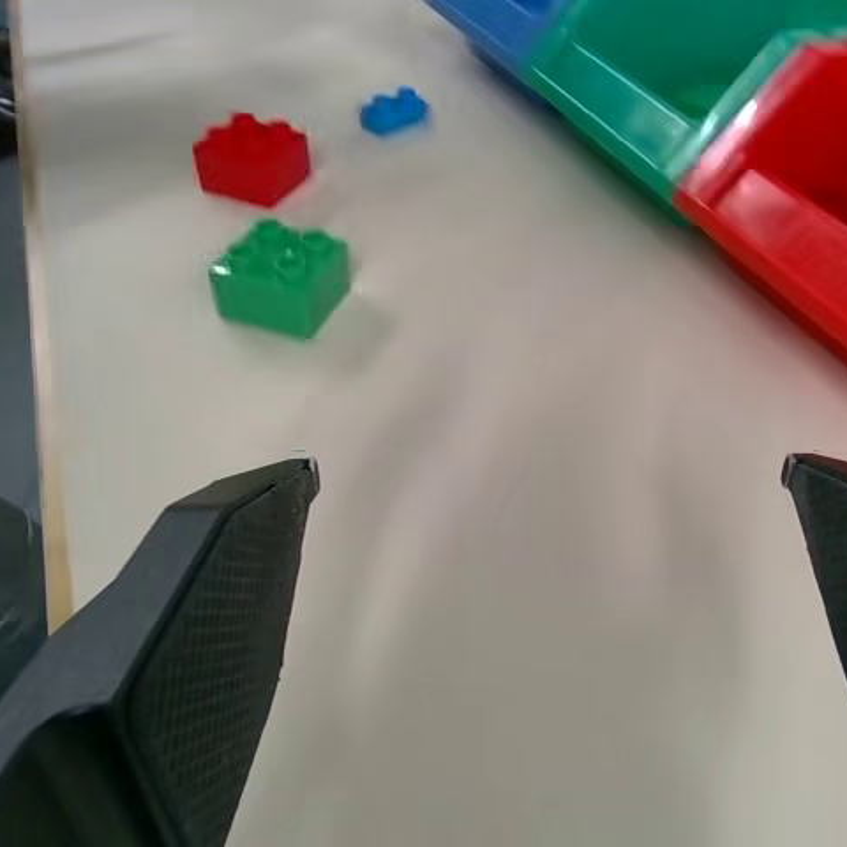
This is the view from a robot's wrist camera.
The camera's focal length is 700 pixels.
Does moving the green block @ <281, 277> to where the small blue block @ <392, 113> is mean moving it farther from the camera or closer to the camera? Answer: Farther
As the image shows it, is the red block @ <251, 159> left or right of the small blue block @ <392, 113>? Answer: Left
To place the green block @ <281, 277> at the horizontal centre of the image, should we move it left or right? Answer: Right
